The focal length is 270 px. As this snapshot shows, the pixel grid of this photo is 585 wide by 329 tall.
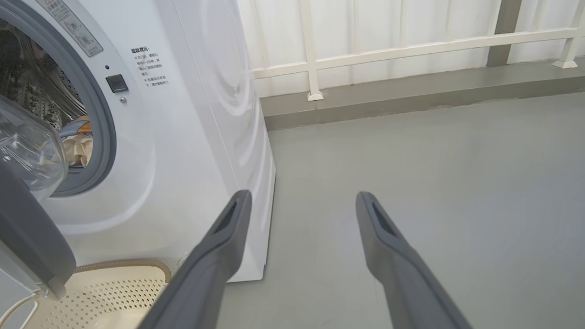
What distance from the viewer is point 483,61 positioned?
1.10 meters

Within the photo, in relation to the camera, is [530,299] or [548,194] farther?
[548,194]

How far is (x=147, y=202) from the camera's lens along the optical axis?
408 mm

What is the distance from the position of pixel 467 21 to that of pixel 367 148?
68.6 centimetres

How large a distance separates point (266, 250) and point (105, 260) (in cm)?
30.8

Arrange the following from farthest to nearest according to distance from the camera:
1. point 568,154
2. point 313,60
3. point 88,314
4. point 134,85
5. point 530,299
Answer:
point 313,60
point 568,154
point 88,314
point 530,299
point 134,85

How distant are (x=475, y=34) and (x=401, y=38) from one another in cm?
30.9

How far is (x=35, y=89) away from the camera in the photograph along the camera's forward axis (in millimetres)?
554

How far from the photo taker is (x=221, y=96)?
0.42 metres

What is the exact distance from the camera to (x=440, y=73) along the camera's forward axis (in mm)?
1128

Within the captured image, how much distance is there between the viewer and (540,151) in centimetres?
68.9

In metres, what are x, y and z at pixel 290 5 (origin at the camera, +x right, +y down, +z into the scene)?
(-0.008, -0.585, 0.928)

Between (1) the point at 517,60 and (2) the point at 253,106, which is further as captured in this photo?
(1) the point at 517,60

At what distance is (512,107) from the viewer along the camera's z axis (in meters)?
0.90

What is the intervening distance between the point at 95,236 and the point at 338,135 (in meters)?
0.76

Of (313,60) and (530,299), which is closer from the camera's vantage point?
(530,299)

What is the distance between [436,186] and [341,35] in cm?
68.1

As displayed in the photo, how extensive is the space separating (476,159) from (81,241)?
3.089 ft

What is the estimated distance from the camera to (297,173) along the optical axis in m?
0.82

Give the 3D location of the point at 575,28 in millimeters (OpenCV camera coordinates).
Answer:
(1112, -533, 929)

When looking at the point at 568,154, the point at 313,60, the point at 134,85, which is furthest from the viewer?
the point at 313,60

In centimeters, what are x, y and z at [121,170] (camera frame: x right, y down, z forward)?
(-26.0, 1.0, 39.7)

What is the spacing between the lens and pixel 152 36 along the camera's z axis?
27.5 cm
